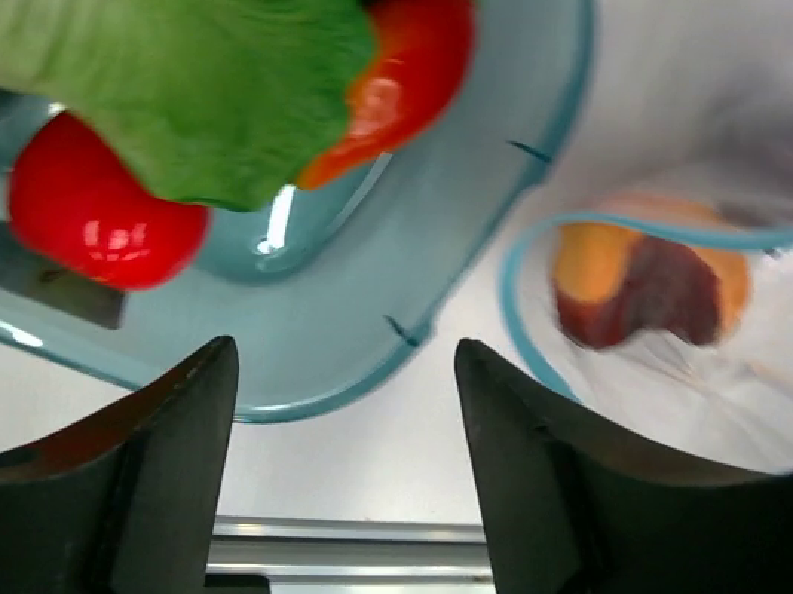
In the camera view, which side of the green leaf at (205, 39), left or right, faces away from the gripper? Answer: Left.
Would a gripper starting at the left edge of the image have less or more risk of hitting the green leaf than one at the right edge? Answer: More.
